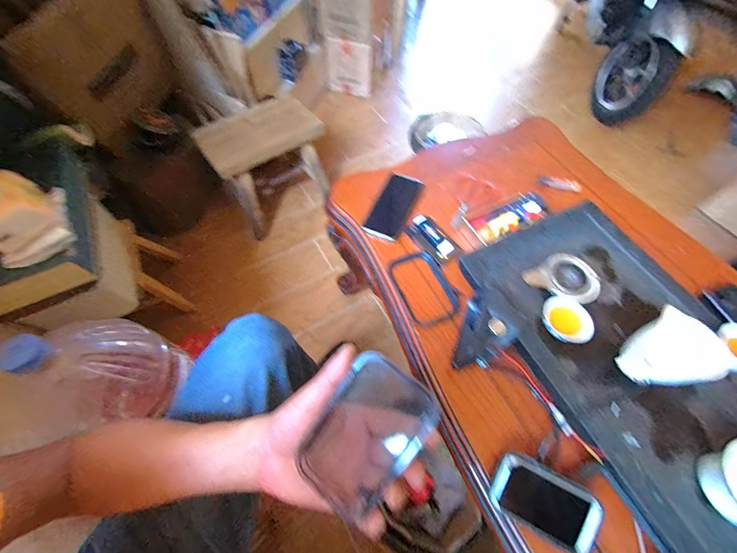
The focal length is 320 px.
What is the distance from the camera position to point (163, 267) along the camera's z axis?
1025 mm

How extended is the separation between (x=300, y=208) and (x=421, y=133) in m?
0.552

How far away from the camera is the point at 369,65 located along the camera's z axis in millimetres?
1537

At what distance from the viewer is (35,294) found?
1.877 feet

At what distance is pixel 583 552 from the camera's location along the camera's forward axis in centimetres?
36.1

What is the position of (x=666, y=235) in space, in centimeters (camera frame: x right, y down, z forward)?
(56.9, -7.9, 60.6)

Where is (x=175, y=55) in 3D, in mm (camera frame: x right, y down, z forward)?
(-559, -640, 919)

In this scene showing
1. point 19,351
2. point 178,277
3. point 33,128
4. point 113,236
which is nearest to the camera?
point 19,351

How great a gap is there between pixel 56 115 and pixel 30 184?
19.1 centimetres

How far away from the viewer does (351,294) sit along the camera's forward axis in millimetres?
1083

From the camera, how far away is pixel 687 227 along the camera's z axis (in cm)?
121.9

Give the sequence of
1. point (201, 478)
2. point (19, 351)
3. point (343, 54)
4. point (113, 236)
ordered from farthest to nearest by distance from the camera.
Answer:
point (343, 54) → point (113, 236) → point (19, 351) → point (201, 478)

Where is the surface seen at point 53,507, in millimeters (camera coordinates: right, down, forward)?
(-300, 220, 303)

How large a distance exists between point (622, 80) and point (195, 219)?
1.856 metres

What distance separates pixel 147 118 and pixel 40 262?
2.127ft

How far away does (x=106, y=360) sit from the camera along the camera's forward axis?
0.600 metres

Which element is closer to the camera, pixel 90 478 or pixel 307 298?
pixel 90 478

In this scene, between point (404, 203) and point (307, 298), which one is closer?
point (404, 203)

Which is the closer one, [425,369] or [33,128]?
[425,369]

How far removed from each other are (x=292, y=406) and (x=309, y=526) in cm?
68.1

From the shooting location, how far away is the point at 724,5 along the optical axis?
1581 mm

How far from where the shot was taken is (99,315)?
73.5cm

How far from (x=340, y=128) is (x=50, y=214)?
1.382 m
